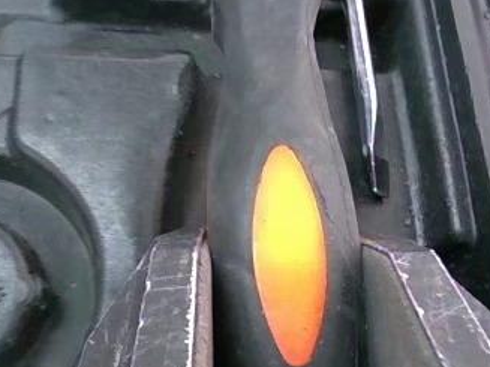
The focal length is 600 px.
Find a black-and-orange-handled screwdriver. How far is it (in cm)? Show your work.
Pixel: (282, 219)
Opposite edges: (212, 160), (344, 158)
Span in pixels = √((344 − 212)² + (160 − 158)²) = 132 px
Actual span ≈ 2.0 cm
Depth = focal length × actual span ÷ span in pixels = 600 × 2.0 ÷ 132 = 9.1 cm
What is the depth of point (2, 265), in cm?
10.5
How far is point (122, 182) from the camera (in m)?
0.108
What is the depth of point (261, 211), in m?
0.085
